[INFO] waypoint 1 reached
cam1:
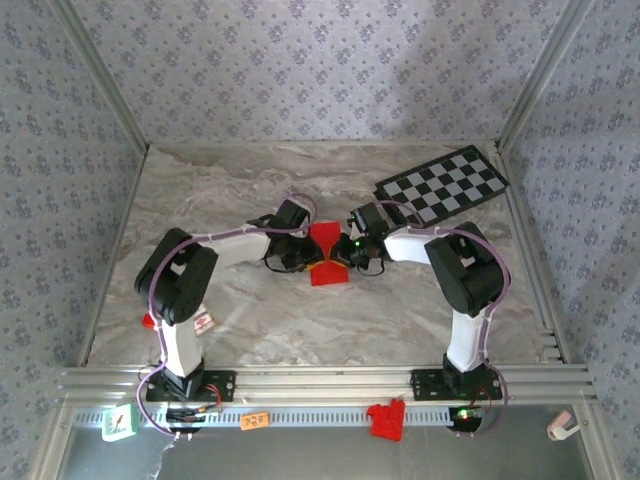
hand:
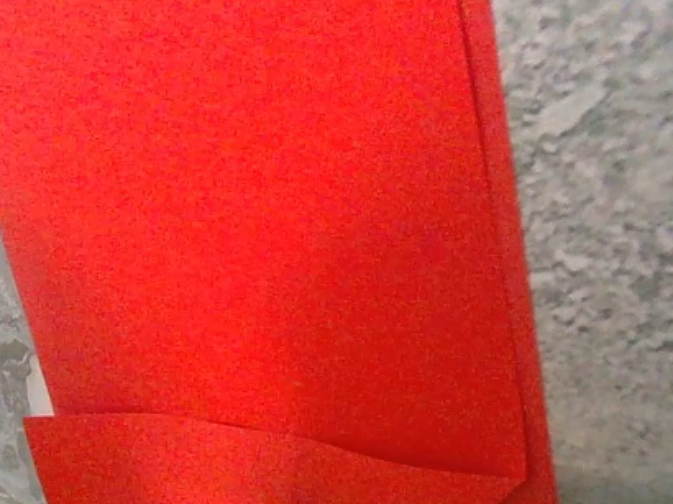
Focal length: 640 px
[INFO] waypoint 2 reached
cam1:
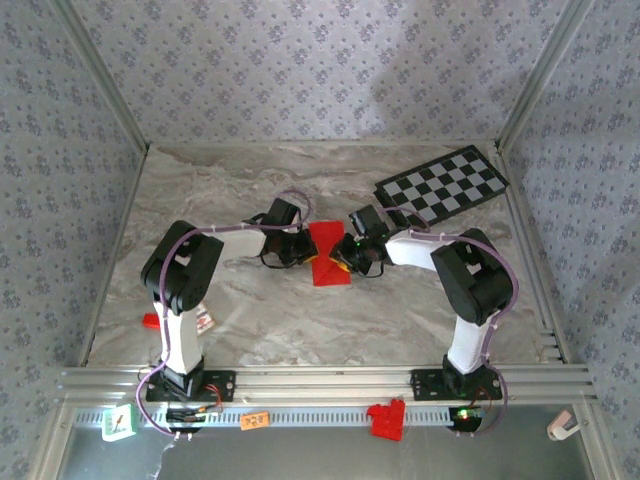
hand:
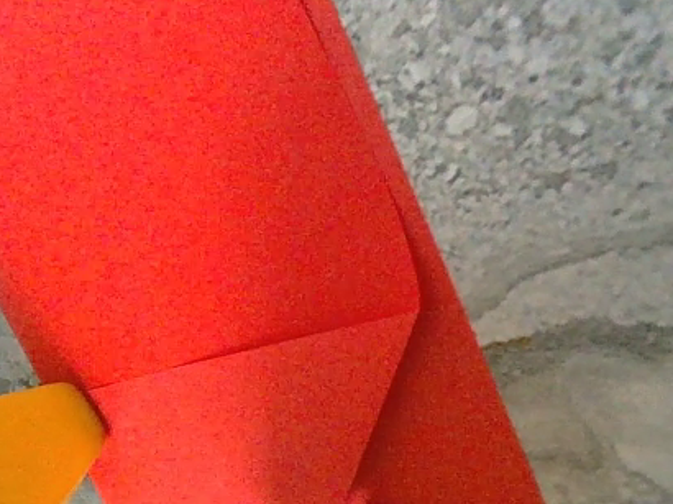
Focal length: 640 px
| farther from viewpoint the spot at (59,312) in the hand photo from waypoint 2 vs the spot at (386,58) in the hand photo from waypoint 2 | spot at (59,312) in the hand photo from waypoint 2 |
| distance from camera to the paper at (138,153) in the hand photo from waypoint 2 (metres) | 0.091 |
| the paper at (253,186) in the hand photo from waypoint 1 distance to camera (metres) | 0.082 |
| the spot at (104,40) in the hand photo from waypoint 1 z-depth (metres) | 0.094 |
